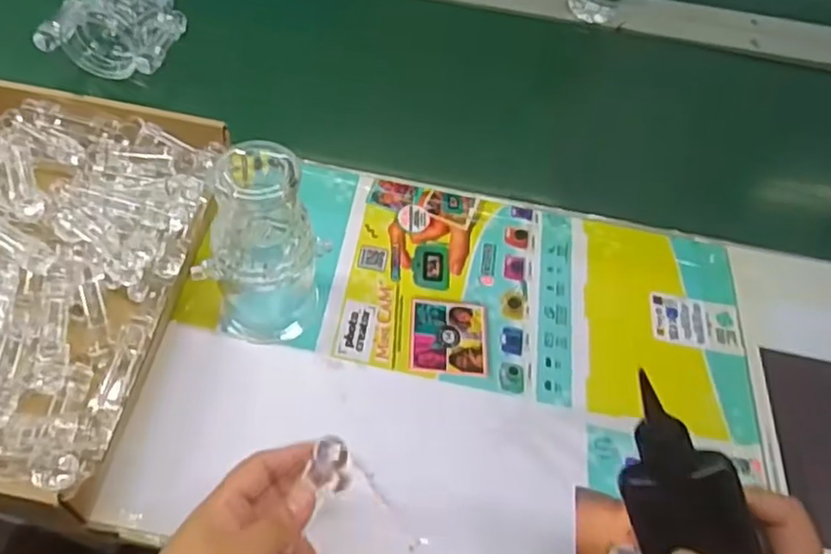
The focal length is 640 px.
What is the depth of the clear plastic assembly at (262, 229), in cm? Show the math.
Edges: (258, 140), (252, 342)
Physical size ≈ 14.5 cm
Size in the image = sqrt((258 - 252)^2 + (342 - 140)^2) = 202 px
Depth = focal length * physical size / size in the image = 640 * 14.5 / 202 = 45.9 cm
